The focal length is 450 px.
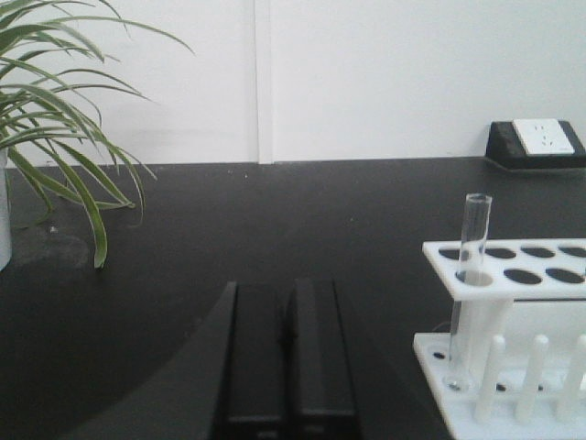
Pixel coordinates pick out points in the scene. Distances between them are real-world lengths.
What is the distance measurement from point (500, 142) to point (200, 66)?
1.844 feet

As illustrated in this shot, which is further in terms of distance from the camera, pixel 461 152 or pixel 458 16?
pixel 461 152

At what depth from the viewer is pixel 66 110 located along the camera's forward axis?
0.384 metres

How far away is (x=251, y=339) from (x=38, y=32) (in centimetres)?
43.6

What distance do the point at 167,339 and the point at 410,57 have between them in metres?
0.654

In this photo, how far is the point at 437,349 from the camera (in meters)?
0.370

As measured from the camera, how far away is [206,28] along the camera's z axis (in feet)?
2.525

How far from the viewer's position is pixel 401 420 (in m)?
0.069

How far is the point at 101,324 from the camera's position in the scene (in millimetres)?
406

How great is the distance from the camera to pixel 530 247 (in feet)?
1.139

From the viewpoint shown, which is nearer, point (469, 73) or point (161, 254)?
point (161, 254)

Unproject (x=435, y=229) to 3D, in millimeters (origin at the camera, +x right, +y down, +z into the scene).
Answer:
(197, 40, 589)

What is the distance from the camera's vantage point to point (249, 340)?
0.308 feet

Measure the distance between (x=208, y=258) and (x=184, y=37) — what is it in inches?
17.09

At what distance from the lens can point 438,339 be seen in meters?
0.377

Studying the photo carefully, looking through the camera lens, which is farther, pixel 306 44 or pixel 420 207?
pixel 306 44

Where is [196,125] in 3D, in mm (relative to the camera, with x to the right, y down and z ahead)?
(-158, -135, 828)
